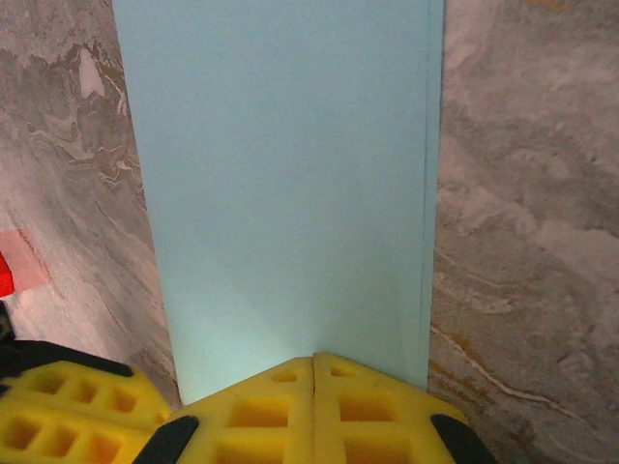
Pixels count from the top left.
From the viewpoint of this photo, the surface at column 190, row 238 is 0.12 m away.
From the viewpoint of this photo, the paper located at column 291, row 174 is 0.09 m away.
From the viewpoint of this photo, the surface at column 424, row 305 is 0.07 m away.
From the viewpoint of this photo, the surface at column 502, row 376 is 0.06 m away.
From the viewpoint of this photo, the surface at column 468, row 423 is 0.07 m away.
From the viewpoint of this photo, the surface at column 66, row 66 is 0.15 m away.
